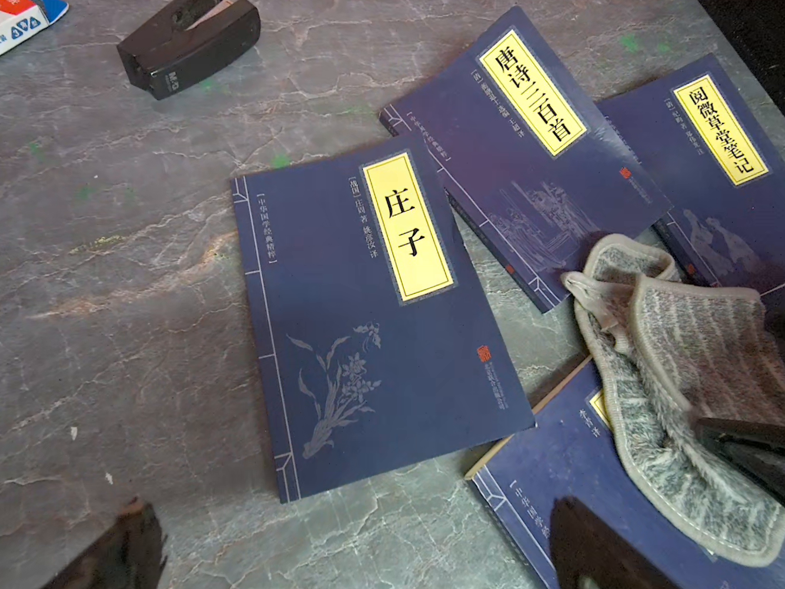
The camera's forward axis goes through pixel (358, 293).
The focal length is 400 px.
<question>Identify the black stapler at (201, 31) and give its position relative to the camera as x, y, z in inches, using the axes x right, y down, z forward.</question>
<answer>(-4.3, -7.0, 11.2)</answer>
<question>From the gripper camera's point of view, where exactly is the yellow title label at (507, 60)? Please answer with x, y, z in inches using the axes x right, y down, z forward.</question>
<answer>(4.6, -6.6, 12.0)</answer>
